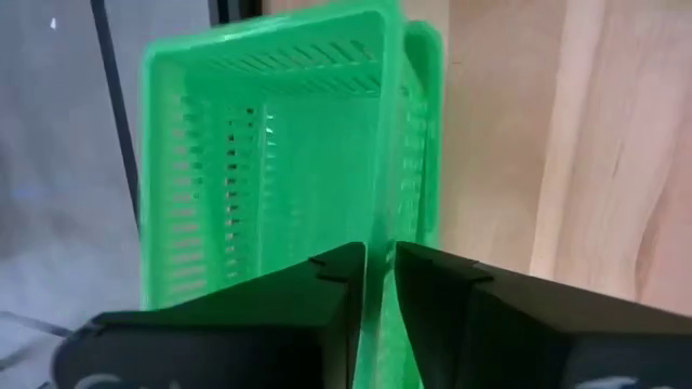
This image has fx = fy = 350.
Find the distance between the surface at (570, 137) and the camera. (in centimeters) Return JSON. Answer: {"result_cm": 15.5}
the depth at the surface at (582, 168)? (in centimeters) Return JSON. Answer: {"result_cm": 15.6}
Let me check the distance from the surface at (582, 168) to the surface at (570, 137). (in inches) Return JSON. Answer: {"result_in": 0.6}
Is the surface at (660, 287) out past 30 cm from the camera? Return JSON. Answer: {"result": false}
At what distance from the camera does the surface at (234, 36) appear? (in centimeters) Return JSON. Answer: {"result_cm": 14.1}
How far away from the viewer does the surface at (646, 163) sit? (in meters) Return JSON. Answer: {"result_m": 0.146}
